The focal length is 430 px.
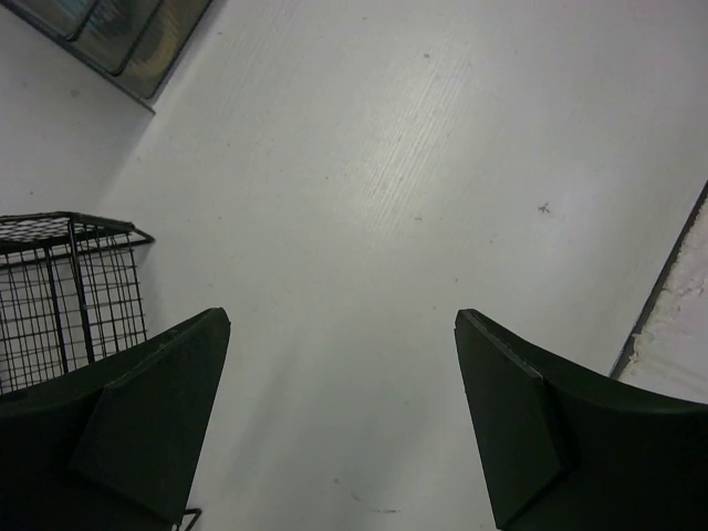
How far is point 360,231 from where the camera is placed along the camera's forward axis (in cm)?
37.6

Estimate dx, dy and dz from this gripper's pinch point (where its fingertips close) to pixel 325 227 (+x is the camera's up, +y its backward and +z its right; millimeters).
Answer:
(55, -227, -21)

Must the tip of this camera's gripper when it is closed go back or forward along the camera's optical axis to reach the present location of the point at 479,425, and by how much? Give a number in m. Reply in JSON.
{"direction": "back", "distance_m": 0.027}

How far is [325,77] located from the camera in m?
0.376

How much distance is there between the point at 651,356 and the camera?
1.207 feet

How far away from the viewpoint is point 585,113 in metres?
0.372

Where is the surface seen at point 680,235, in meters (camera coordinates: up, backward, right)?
(0.031, -0.371, 0.281)

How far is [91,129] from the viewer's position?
381 millimetres

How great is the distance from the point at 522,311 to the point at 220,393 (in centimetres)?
27.4

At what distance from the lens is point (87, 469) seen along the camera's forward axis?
0.074 m

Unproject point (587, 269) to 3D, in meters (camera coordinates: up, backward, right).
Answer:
(0.002, -0.372, 0.200)

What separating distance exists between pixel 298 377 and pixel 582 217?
28.4 cm

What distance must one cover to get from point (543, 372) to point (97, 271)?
39.9 centimetres

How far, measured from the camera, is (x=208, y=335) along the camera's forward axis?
5.20 inches

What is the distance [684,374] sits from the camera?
1.205 ft

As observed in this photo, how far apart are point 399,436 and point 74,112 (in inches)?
16.02

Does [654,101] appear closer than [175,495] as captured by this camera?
No

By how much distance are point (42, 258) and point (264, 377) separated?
0.734 feet

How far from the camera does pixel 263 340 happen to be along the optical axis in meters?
0.378

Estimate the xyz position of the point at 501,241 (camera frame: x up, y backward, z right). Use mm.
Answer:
(26, -374, 125)

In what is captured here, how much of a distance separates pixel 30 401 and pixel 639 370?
16.75 inches

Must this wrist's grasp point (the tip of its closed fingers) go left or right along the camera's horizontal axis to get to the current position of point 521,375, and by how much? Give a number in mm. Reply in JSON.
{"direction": "right", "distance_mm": 40}

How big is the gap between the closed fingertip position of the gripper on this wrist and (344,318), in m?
0.228

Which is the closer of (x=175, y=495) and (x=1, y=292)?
(x=175, y=495)

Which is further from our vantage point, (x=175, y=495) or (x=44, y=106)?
(x=44, y=106)
